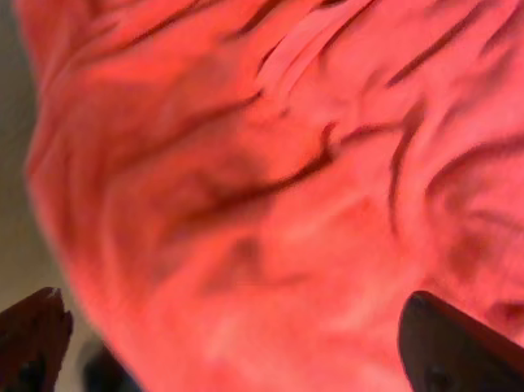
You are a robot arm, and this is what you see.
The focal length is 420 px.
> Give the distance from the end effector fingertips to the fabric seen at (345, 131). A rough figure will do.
Around 0.10 meters to the fabric seen at (345, 131).
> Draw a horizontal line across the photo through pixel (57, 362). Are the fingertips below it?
No.
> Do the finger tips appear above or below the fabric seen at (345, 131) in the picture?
In the picture, the finger tips are below the fabric seen at (345, 131).
